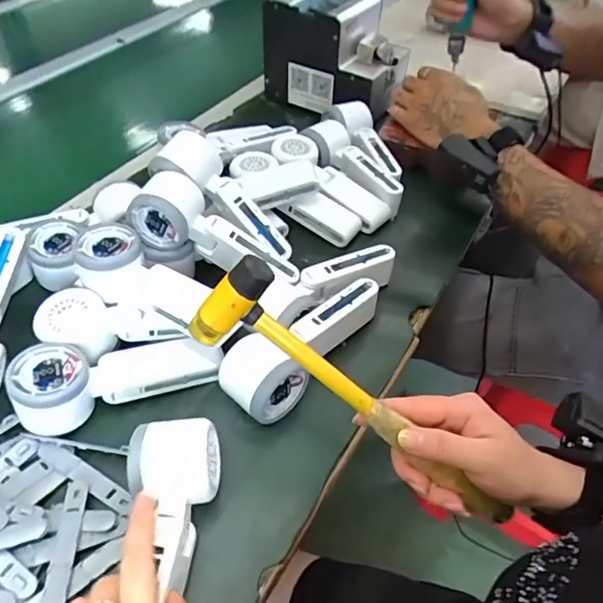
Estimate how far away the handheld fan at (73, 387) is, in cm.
41.9
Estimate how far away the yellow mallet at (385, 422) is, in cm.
33.7
